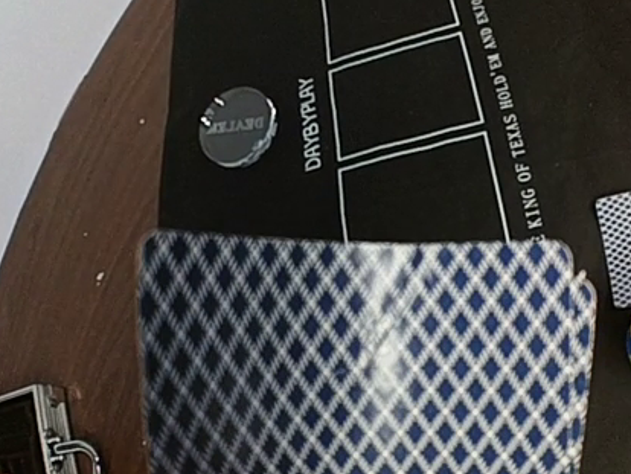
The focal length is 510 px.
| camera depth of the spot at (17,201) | 19.6 inches. |
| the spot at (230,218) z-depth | 13.8 inches. |
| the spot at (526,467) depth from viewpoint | 2.3 inches. |
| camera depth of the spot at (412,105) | 12.3 inches. |
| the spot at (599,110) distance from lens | 10.1 inches. |
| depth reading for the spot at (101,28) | 19.4 inches. |
